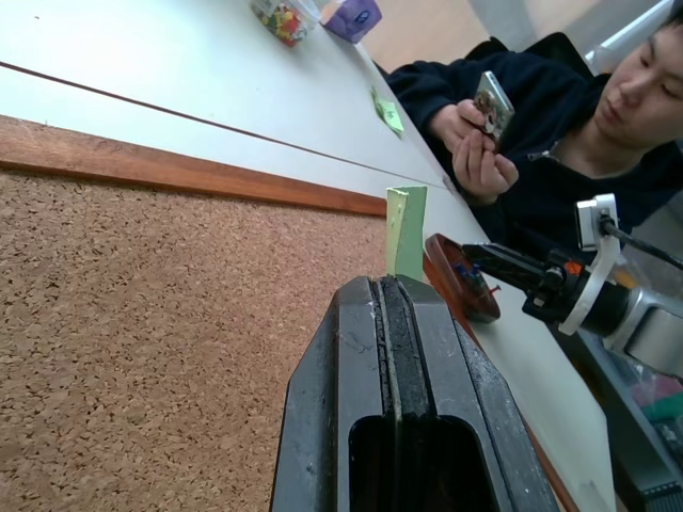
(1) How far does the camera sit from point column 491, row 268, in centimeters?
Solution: Maybe 39.5cm.
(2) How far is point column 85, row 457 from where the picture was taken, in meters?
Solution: 0.096m, roughly.
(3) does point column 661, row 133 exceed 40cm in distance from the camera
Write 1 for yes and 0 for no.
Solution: 1
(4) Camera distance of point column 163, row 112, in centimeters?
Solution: Approximately 20.7cm.
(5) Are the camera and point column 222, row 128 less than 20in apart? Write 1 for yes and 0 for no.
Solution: 1
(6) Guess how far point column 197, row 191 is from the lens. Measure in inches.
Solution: About 6.9in from the camera.
